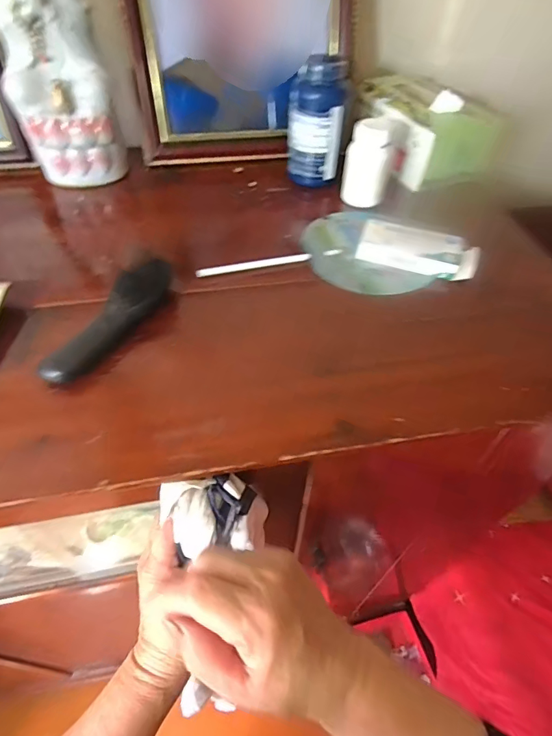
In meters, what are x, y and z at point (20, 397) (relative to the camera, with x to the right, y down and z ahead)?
(-0.222, 0.026, 0.368)

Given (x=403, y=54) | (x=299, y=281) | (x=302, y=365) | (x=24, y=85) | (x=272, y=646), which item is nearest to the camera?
(x=272, y=646)

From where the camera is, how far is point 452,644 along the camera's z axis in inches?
37.53

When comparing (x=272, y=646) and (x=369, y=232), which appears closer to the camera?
(x=272, y=646)

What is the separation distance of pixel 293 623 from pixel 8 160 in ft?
2.459

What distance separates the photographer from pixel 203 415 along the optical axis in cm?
36.8

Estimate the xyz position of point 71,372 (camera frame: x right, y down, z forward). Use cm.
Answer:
(-18.6, 0.4, 38.6)

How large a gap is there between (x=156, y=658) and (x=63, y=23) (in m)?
0.678

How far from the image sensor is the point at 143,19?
1.882 feet

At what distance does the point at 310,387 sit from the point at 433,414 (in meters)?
0.109

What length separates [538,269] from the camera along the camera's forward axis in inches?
20.29

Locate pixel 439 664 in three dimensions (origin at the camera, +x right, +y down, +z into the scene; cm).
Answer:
(39.2, 71.0, 101.3)

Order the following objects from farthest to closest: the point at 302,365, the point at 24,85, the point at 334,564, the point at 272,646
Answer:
the point at 334,564 > the point at 24,85 > the point at 302,365 > the point at 272,646

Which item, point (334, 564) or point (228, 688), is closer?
point (228, 688)

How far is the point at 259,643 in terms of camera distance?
23.1cm

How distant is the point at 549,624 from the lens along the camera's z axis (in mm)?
872

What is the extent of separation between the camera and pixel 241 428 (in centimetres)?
35.8

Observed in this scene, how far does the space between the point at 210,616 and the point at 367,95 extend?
73.7 cm

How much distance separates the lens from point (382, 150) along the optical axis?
0.538 m

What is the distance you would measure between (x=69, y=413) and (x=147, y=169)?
45.2cm

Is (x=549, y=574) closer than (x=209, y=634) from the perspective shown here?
No

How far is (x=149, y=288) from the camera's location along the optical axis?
430 millimetres

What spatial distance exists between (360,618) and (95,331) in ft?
3.725
